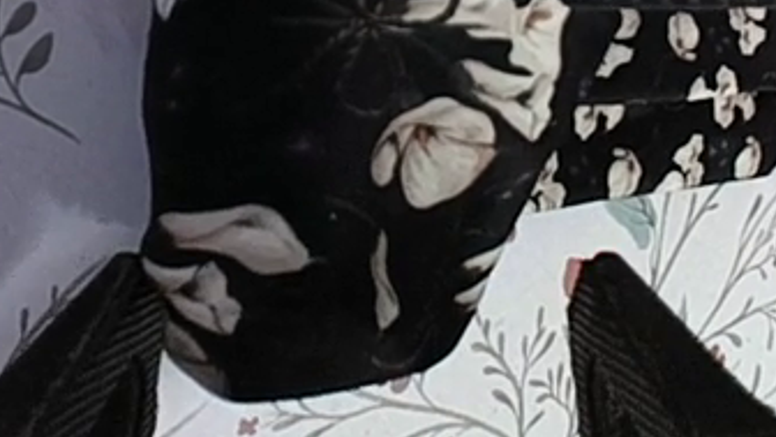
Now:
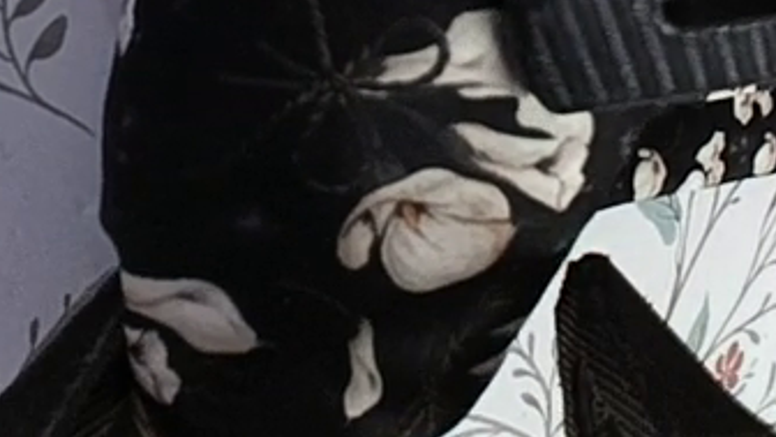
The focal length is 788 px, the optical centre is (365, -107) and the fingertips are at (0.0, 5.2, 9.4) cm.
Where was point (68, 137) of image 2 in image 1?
[54, 143]
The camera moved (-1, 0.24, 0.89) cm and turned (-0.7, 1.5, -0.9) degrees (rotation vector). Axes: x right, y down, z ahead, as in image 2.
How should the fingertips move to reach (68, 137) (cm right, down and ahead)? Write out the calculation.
Same point in image 1: (54, 143)
Lens distortion: too large to triangulate
Depth by eye ~ 10.3 cm
Right of the camera ~ -4.2 cm
Down from the camera ~ 3.5 cm
From the fingertips = (right, down, depth) - fingertips = (-4.2, 3.5, 10.3) - (0.0, 5.2, 9.4) = (-4.2, -1.7, 0.9) cm
Is that point where the fingertips would close? no
